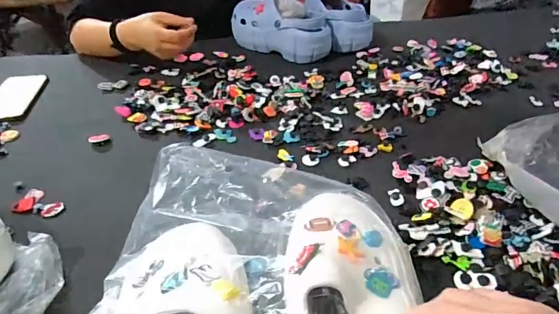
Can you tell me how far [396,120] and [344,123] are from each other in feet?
0.297

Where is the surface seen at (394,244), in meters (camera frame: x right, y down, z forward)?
(0.105, 0.079, 0.356)

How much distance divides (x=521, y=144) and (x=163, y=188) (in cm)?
42.7

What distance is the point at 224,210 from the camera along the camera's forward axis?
0.376 meters

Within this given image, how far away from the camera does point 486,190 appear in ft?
1.665

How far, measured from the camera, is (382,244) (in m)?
0.347

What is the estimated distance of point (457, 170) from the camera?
1.748 feet

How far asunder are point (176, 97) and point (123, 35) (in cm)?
16.8

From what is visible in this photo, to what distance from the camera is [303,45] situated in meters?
0.832

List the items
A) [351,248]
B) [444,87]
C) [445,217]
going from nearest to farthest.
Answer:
[351,248], [445,217], [444,87]

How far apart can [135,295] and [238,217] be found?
4.31 inches

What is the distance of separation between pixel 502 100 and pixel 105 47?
0.802 m

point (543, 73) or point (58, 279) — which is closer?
point (58, 279)

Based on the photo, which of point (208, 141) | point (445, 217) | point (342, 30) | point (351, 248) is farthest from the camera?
point (342, 30)

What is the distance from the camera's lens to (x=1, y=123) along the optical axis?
67.4 cm

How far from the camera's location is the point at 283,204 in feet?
1.246

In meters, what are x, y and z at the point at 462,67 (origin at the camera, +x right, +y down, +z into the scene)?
(0.379, -0.184, 0.808)

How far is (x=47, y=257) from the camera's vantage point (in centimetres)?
42.4

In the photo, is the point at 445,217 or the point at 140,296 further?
the point at 445,217

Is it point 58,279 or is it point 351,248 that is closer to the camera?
point 351,248

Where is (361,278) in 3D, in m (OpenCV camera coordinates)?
(0.066, 0.096, 0.311)

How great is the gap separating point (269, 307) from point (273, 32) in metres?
0.691

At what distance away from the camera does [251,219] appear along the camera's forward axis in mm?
365
